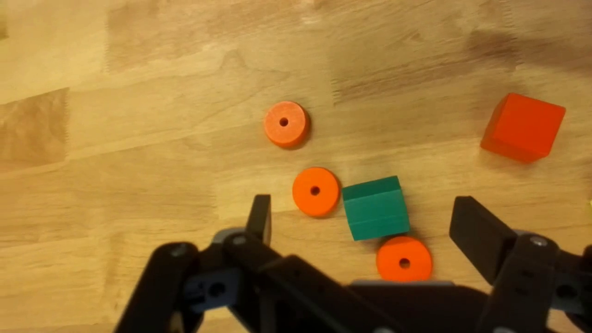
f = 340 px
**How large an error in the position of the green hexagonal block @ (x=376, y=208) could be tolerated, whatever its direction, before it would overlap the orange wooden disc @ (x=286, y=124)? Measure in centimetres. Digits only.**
5.5

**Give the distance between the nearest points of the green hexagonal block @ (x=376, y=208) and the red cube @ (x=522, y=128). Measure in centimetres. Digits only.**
6.0

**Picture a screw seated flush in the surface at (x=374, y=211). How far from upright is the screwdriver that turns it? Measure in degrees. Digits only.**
10

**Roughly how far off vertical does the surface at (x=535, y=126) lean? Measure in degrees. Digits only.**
89

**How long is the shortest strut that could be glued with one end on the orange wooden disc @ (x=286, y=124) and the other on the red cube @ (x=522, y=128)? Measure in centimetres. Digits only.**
12.1

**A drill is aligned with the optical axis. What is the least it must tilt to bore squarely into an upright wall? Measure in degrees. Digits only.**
73

